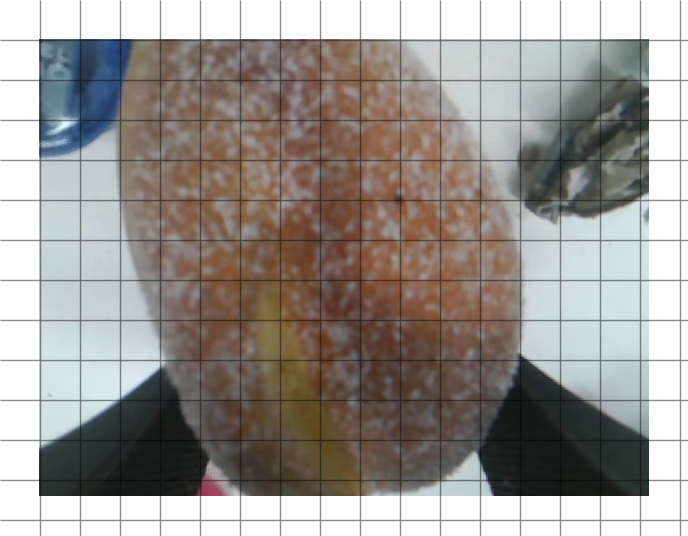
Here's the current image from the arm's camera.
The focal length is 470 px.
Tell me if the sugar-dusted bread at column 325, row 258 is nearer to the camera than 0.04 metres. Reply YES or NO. NO
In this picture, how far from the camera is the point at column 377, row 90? It's about 0.073 metres away.
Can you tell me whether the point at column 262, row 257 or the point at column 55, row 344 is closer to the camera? The point at column 262, row 257 is nearer.
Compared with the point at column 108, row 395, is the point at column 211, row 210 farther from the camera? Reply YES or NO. NO
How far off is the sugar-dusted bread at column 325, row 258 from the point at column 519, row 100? Best guess: 0.069 metres.
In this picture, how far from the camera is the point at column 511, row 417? 0.092 metres or so.
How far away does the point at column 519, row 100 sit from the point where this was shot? Around 0.110 metres.
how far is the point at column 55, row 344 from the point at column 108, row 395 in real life Around 0.022 metres.
